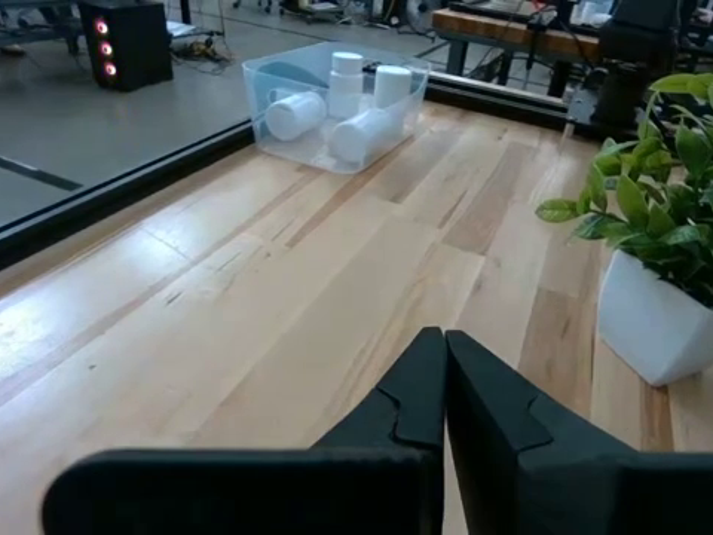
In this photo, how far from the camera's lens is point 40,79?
359.1 cm

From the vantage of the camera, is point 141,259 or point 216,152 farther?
point 216,152

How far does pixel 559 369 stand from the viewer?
0.292 m

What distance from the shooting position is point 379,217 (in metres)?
0.432

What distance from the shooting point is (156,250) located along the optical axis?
1.209ft

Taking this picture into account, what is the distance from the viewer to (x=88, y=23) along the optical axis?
3386 millimetres

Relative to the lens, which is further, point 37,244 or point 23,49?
point 23,49

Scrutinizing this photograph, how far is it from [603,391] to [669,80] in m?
0.180

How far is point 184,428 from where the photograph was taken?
24.8 cm

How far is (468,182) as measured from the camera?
1.666 ft

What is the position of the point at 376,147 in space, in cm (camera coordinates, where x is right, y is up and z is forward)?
(2.3, 12.9, 52.0)

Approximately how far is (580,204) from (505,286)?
12.1 centimetres

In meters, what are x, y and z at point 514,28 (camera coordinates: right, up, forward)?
(0.559, 0.842, 1.648)

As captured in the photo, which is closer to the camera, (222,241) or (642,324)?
(642,324)

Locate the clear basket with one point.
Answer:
(329, 109)

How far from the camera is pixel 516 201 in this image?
47.8 centimetres

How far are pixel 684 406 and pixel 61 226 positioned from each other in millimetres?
439

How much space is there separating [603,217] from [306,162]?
0.333m
